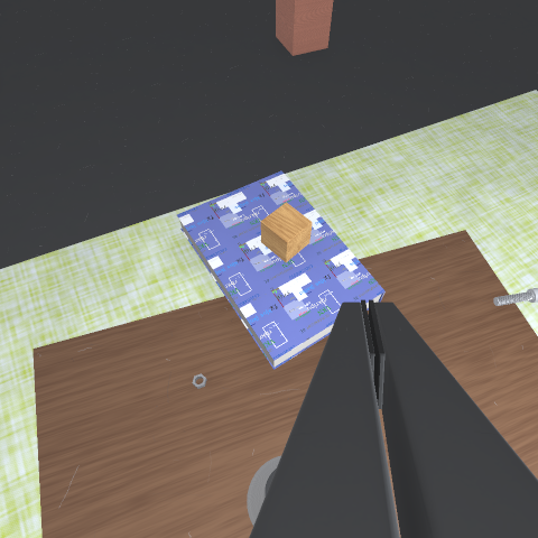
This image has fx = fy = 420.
Find the offset of the nut from the fingertip point, expressed in the gripper frame. I need it in centimetres.
It needs 14.8 cm left, 22.6 cm down and 26.3 cm forward.

Find the offset of pixel <447, 365> from the fingertip point, expressed in the gripper frame. I need it in centimetres.
It needs 13.0 cm right, 23.8 cm down and 31.6 cm forward.

Find the offset of pixel <160, 450> from the fingertip point, expressed in the gripper frame. I need it in centimetres.
It needs 17.9 cm left, 26.6 cm down and 21.2 cm forward.

Find the offset of pixel <165, 461> from the fingertip point, expressed in the gripper frame. I need it in centimetres.
It needs 17.3 cm left, 27.2 cm down and 20.5 cm forward.

Is the book on the left or right of the gripper as seen in the photo?
Confirmed: left.

If the gripper were to line up with the block, would it shift left or right?
For the block, it's left.

